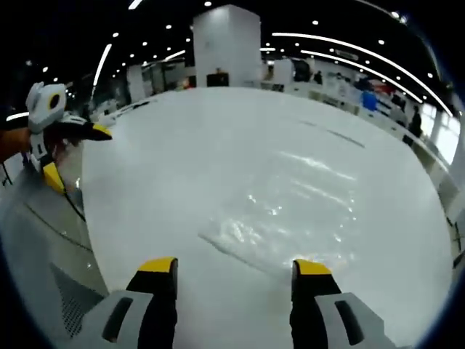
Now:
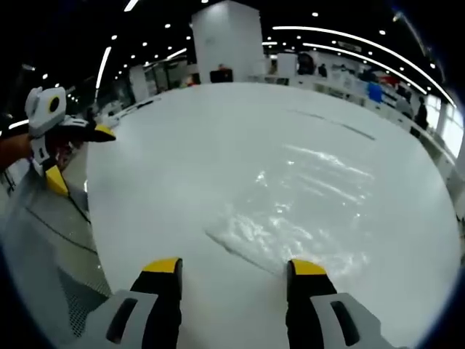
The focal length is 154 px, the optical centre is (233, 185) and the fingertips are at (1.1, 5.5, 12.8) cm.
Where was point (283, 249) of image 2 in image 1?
[275, 249]
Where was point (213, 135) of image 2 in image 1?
[208, 139]
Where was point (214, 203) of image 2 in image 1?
[208, 206]
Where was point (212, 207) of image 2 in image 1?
[205, 210]
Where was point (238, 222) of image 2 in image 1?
[230, 224]
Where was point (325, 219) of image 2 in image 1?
[314, 222]
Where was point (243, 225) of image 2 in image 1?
[235, 226]
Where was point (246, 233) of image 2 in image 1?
[237, 235]
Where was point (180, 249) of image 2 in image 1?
[174, 249]
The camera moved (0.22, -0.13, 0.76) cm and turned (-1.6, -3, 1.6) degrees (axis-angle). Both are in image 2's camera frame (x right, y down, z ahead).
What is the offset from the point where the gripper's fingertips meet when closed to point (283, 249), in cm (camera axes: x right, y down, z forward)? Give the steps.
In image 1: (275, 249)
Lens distortion: small
Corrected for the turn = (275, 249) rotated by (1.6, 3, -1.6) degrees = (285, 244)
Disparity in y = 244 − 249 = -5 px, too small to triangulate
Depth by eye ≈ 13.2 cm
Right of the camera ≈ 4.8 cm
Down from the camera ≈ 6.1 cm
Offset = (right, down, depth) − fingertips = (4.8, 6.1, 13.2) − (1.1, 5.5, 12.8) = (3.7, 0.6, 0.4) cm
Between the fingers? maybe
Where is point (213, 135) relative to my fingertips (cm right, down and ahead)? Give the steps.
In image 1: (208, 139)
Lens distortion: small
Corrected for the turn = (208, 139) rotated by (1.6, 3, -1.6) degrees = (215, 135)
Disparity in x = 215 − 213 = 2 px, too small to triangulate
Depth by eye ≈ 31.6 cm
Right of the camera ≈ -4.1 cm
Down from the camera ≈ -10.7 cm
Offset = (right, down, depth) − fingertips = (-4.1, -10.7, 31.6) − (1.1, 5.5, 12.8) = (-5.2, -16.2, 18.8) cm
Between the fingers? no
